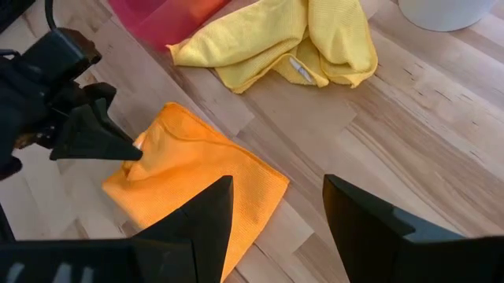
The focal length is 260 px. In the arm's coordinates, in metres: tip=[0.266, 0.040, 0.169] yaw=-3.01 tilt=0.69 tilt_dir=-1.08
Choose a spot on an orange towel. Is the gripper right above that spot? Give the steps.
Orange towel: pixel (191, 156)
Spot straight below the gripper: (312, 204)
Error right in the image ≈ -0.143 m
Error up in the image ≈ 0.058 m
Image right, in the arm's axes = (cos(yaw), sin(yaw)) = (cos(-3.01), sin(-3.01)) = (-0.991, -0.131)
Image up, in the arm's axes = (-sin(yaw), cos(yaw)) = (0.131, -0.991)
Move = error right × image right + error up × image up = -0.143 × (-0.991, -0.131) + 0.058 × (0.131, -0.991) = (0.149, -0.039) m
Goal = tip + move = (0.266, 0.040) + (0.149, -0.039) = (0.415, 0.001) m
Distance to move = √(0.149² + (-0.039)²) = 0.154 m
Lined up (within 0.02 m)? 0.154 ≥ 0.02, so no
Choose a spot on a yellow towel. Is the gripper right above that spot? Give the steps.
Yellow towel: pixel (302, 38)
Spot straight below the gripper: (312, 204)
Error right in the image ≈ 0.001 m
Error up in the image ≈ 0.181 m
Image right, in the arm's axes = (cos(yaw), sin(yaw)) = (cos(-3.01), sin(-3.01)) = (-0.991, -0.131)
Image up, in the arm's axes = (-sin(yaw), cos(yaw)) = (0.131, -0.991)
Move = error right × image right + error up × image up = 0.001 × (-0.991, -0.131) + 0.181 × (0.131, -0.991) = (0.023, -0.180) m
Goal = tip + move = (0.266, 0.040) + (0.023, -0.180) = (0.289, -0.140) m
Distance to move = √(0.023² + (-0.180)²) = 0.181 m
Lined up (within 0.02 m)? 0.181 ≥ 0.02, so no
